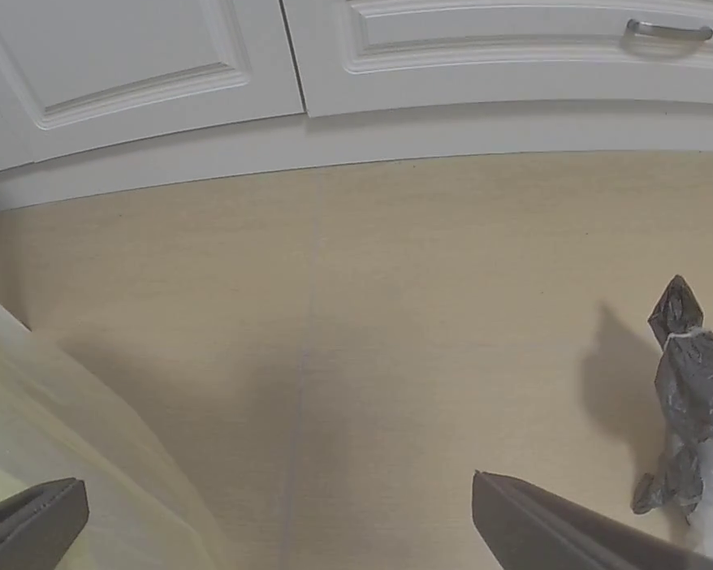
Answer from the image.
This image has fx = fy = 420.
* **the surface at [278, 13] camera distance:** 0.36 m
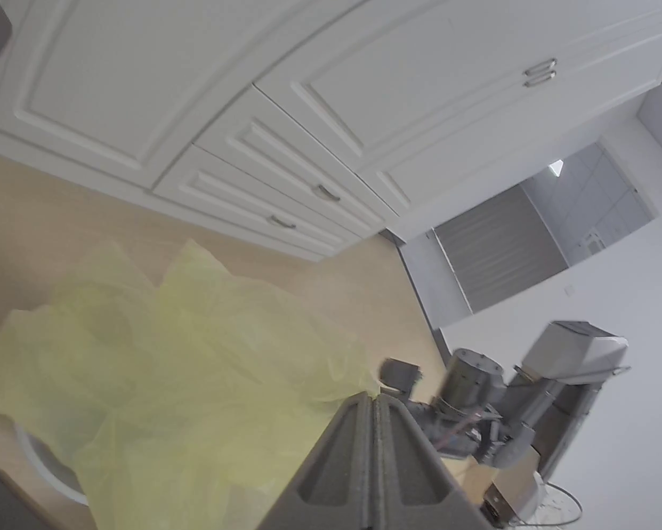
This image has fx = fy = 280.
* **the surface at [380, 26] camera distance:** 0.39 m
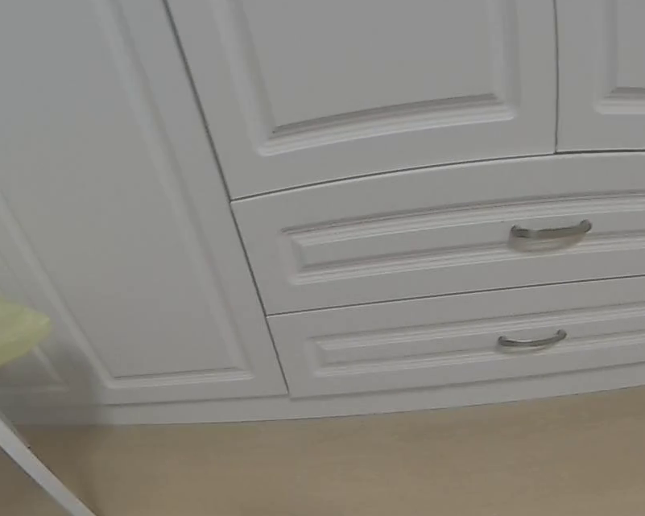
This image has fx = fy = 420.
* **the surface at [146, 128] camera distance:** 0.47 m
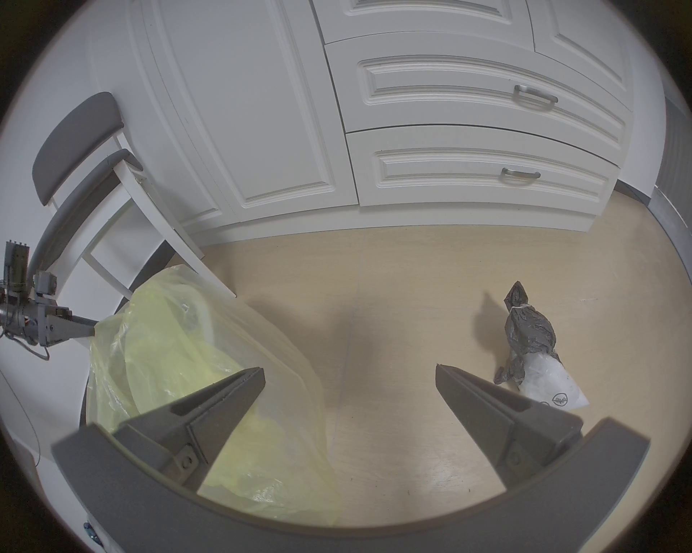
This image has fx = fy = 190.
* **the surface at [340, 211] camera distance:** 0.50 m
